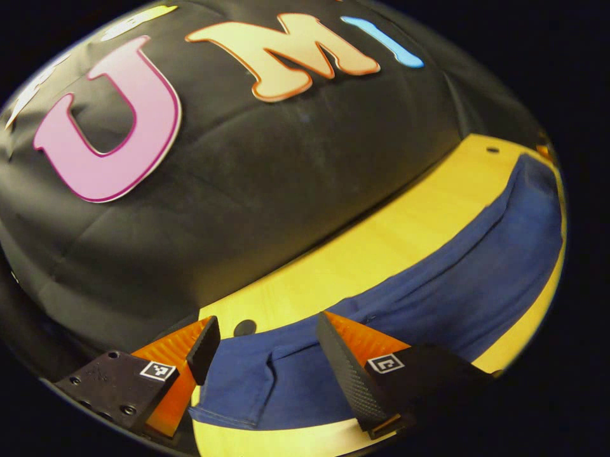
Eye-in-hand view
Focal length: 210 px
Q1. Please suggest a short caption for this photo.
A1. Gripper reaching toward folded fabric

Q2. For this image, determine the depth of the spot at (x=187, y=285). Give it in metres.
A2. 0.406

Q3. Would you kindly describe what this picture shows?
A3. A fisheye view shows a two-fingered gripper with black and orange jaws over a folded dark blue garment on a light wooden surface, with colourful letters on a black covering behind it.

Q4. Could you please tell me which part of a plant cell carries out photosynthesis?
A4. The chloroplast

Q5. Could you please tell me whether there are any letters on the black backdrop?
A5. Yes, there are.

Q6. Can you measure the black cloth wall near (x=239, y=190) to the yellow wooden table near (x=366, y=247) in metres?
A6. 0.265

